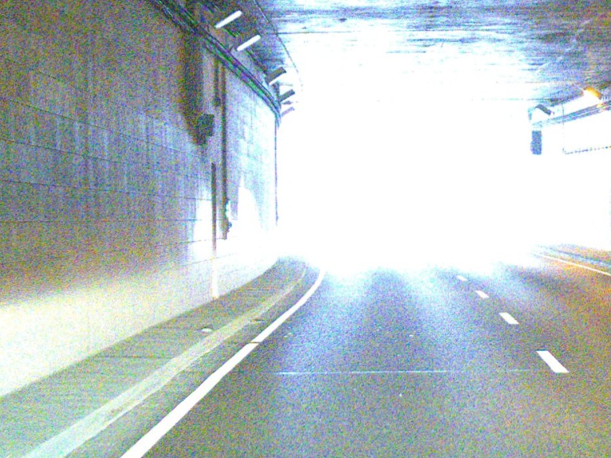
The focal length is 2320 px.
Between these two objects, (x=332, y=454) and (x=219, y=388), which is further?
(x=219, y=388)

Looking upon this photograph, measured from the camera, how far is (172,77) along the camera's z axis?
89.8 feet

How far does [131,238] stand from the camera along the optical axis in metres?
23.2

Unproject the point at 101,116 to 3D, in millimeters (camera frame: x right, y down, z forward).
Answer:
(-1868, -1022, 21260)

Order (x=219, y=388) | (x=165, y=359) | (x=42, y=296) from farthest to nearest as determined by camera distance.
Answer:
(x=165, y=359) → (x=219, y=388) → (x=42, y=296)

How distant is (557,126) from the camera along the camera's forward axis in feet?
259

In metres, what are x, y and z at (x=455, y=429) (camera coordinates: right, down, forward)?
(1.04, 1.38, 15.99)

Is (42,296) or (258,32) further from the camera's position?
(258,32)

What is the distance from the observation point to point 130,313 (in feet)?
76.0

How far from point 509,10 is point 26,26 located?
20.6 m

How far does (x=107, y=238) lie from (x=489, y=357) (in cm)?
418

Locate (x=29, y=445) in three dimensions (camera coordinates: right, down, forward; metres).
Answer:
(-1.61, 1.25, 13.54)

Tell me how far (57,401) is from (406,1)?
19610 mm

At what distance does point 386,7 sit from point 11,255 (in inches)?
794

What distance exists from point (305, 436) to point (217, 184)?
17.6 metres

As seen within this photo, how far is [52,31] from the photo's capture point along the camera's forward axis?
18492 millimetres

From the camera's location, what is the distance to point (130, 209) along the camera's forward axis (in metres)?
23.3

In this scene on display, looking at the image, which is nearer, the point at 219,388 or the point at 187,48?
the point at 219,388

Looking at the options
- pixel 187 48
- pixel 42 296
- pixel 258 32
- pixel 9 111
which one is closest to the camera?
pixel 9 111

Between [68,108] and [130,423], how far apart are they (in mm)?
3811

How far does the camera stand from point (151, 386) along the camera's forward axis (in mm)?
18086

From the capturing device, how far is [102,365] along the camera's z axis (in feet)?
66.6

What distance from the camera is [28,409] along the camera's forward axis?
15978 mm
